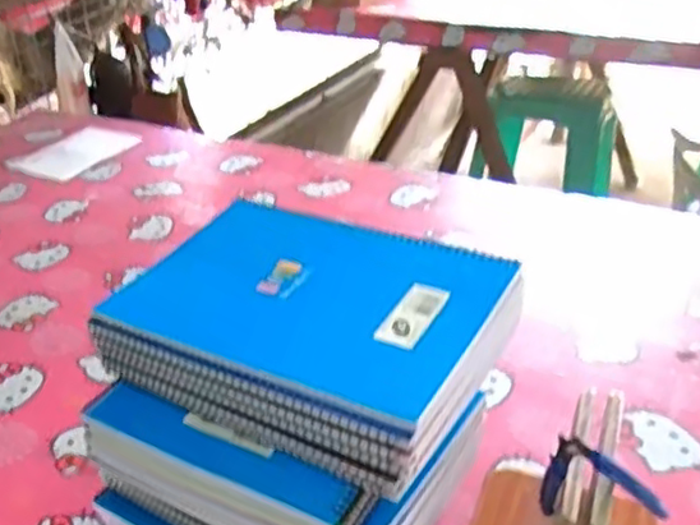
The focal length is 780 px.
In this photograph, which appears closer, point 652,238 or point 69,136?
point 652,238

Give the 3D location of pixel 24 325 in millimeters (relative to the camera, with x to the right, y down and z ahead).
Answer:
(-410, 78, 933)

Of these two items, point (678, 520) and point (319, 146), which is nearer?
point (678, 520)

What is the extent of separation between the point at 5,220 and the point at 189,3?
1064 millimetres

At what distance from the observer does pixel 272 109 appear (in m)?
2.52

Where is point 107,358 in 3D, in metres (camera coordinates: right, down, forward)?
(-0.180, 0.071, 0.558)

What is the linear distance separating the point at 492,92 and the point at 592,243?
4.651ft

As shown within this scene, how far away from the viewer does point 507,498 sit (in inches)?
27.80

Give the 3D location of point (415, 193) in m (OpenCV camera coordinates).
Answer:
(0.094, -0.104, 1.226)

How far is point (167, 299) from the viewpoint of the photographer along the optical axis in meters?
0.59

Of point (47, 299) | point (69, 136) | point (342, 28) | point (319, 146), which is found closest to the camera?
point (47, 299)

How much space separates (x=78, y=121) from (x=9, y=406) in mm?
864

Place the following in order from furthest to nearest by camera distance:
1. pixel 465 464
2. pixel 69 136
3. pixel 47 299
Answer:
pixel 69 136 > pixel 47 299 > pixel 465 464

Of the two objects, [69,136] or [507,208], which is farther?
[69,136]

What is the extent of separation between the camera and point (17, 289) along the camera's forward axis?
1004 millimetres

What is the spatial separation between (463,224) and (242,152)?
438mm

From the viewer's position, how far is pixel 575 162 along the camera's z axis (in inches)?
95.81

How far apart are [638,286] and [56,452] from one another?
2.335 ft

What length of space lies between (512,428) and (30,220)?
2.603ft

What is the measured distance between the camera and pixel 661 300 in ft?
3.25

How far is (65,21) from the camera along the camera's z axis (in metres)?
1.72

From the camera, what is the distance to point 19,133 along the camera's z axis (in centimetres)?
147.3

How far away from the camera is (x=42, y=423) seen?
0.78 meters
